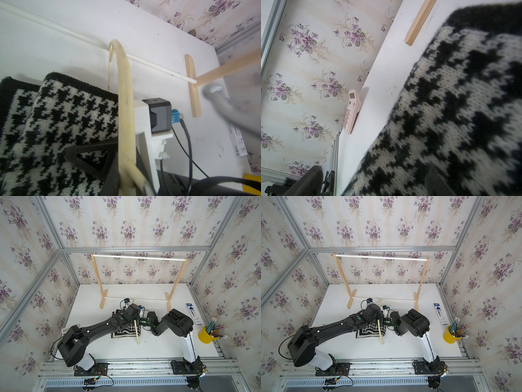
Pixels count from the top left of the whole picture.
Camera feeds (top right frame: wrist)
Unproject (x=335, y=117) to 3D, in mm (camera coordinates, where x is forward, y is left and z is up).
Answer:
(611, 270, -88)

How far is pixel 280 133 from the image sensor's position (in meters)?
0.544

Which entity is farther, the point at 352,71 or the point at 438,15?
the point at 352,71

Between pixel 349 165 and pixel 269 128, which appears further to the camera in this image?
pixel 269 128

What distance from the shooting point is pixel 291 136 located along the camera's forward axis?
1.847ft

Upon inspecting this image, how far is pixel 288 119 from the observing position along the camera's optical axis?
539 mm

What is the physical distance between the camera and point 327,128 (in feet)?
2.009

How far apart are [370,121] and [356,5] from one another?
45.4 centimetres

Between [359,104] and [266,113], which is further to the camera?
[266,113]

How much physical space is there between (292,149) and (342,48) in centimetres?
50.1

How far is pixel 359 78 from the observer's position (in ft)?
1.978

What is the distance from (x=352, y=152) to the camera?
36.3 centimetres

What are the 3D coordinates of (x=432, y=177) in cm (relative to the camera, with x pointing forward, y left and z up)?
(8.4, -2.3, -4.3)

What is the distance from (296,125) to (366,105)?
1.294 feet

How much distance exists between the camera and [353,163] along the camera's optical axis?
1.057ft

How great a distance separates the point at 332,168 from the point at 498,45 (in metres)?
0.545

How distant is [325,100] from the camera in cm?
57.5
